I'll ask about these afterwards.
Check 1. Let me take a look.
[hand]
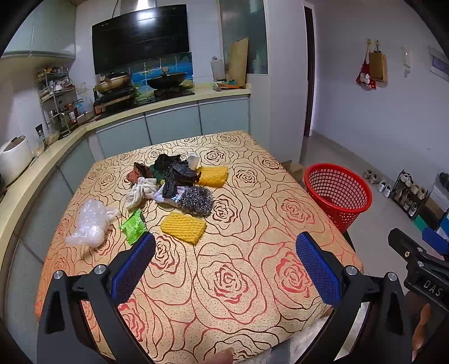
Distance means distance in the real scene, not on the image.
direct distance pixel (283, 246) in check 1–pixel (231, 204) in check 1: 5.3 inches.
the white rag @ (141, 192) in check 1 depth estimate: 13.7 inches.
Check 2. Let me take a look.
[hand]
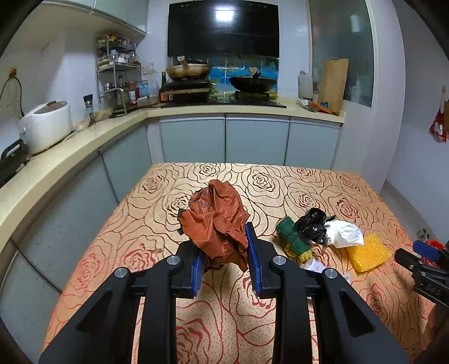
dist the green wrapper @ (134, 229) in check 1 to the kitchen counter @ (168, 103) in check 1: 37.3 inches.
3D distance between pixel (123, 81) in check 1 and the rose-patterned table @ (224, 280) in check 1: 53.5 inches.
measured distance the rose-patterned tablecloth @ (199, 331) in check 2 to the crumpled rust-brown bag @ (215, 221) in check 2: 6.0 inches.
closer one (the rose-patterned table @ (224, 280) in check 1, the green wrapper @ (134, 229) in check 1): The rose-patterned table.
